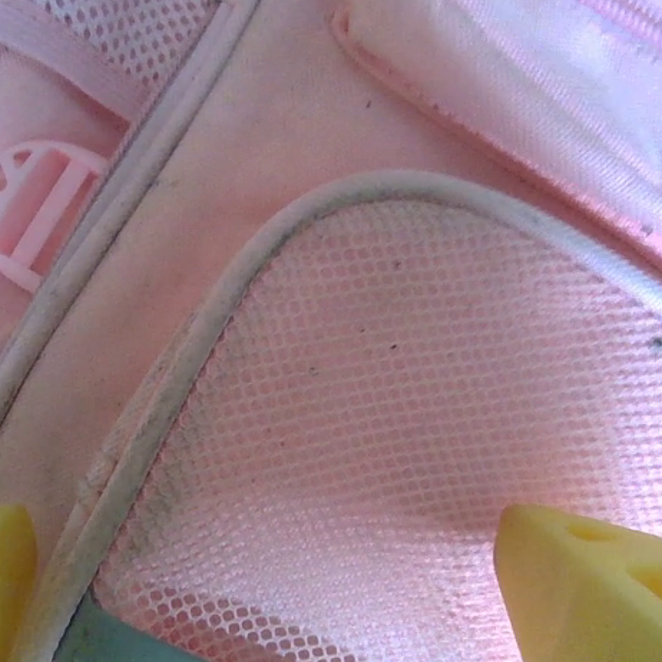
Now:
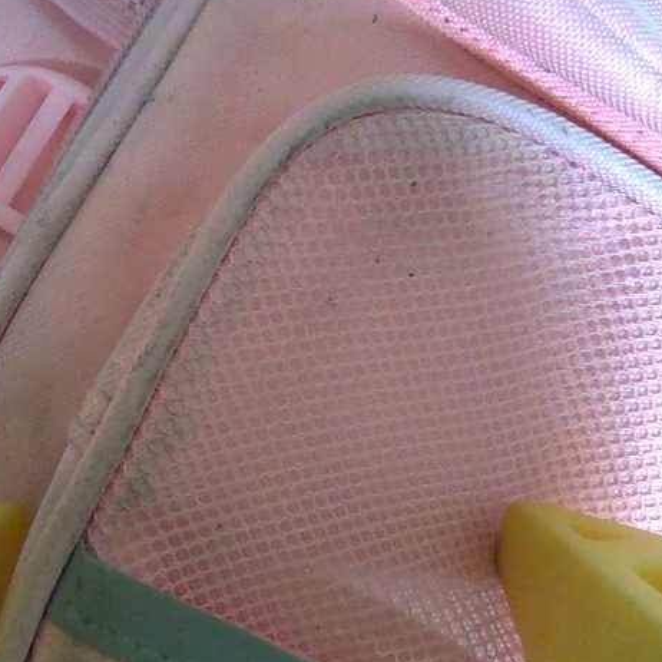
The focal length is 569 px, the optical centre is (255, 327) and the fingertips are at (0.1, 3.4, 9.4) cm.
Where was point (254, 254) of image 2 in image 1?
[247, 331]
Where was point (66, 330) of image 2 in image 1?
[76, 389]
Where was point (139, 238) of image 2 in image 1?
[144, 307]
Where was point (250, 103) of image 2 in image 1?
[248, 185]
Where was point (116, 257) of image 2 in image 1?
[123, 324]
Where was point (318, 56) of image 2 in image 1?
[314, 140]
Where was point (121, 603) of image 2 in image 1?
[122, 652]
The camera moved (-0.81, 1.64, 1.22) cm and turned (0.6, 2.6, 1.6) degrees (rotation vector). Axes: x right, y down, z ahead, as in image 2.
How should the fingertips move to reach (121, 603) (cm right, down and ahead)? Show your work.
Same point in image 1: (122, 652)
Lens distortion: small
With the camera's turn undone = (122, 652) rotated by (-0.6, -2.6, -1.6) degrees = (103, 668)
Parallax in y = 668 - 603 = 65 px
Pixels from centre = 668 - 327 = 341 px
Depth = (focal length · move down - pixels from centre · move ahead) / parallax = (569 · 1.64 - 341 · 1.22) / 65 = (933.16 - 416.02) / 65 = 517.14 / 65 = 8.0 cm
Right of the camera = (x - centre x) · depth / focal length = (121 - 255) · 8.0 / 569 = -1.9 cm
Down from the camera = (y - centre y) · depth / focal length = (603 - 327) · 8.0 / 569 = 3.9 cm
From the fingertips = (right, down, depth) - fingertips = (-1.9, 3.9, 8.0) - (0.1, 3.4, 9.4) = (-2.0, 0.5, -1.4) cm
Between the fingers? maybe
